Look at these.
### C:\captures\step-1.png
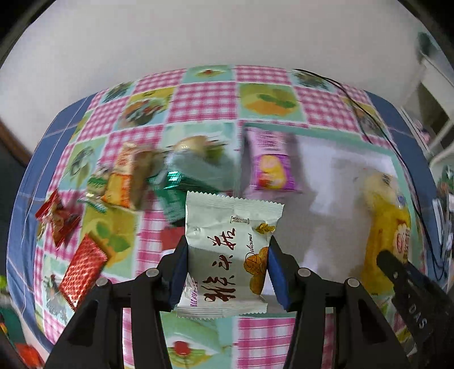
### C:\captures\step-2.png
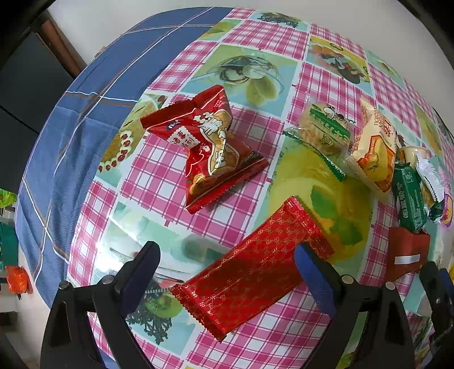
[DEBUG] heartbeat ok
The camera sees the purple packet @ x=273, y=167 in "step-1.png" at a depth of 7 inches.
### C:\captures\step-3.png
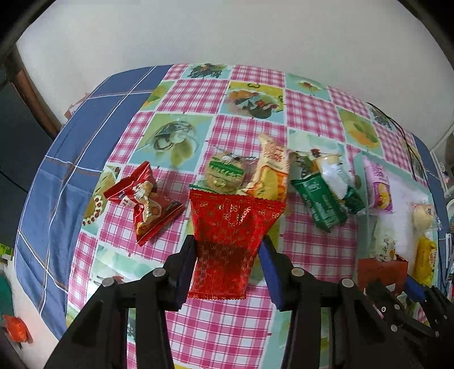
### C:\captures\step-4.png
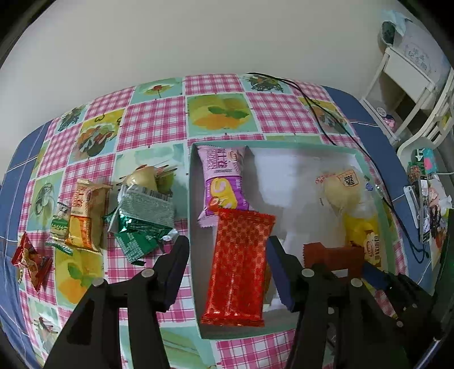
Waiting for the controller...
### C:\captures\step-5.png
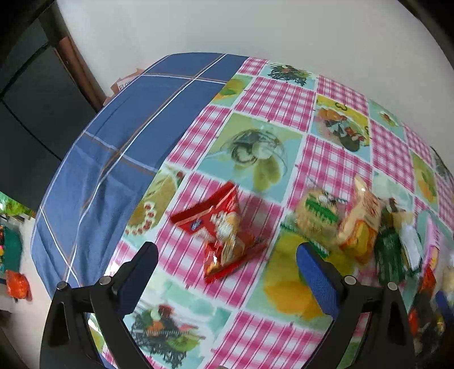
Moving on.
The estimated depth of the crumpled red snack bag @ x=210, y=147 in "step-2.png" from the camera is 4 inches.
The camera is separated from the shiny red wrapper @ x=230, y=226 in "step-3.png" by 4 inches.
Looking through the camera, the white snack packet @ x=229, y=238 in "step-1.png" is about 4 inches away.
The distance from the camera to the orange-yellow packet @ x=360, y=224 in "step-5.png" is 5 inches.
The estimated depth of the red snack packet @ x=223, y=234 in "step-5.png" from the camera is 6 inches.
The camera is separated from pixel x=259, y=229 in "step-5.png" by 7 inches.
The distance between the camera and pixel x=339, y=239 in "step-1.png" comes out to 7 inches.
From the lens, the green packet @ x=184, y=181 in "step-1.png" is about 6 inches away.
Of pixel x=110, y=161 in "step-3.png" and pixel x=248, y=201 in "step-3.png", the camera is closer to pixel x=248, y=201 in "step-3.png".
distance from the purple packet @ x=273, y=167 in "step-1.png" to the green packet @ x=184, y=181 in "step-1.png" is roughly 4 inches
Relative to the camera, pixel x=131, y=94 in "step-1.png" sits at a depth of 12 inches.
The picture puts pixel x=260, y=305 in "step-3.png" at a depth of 6 inches.
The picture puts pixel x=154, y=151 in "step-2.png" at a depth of 6 inches.
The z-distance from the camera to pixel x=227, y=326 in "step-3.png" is 6 inches.
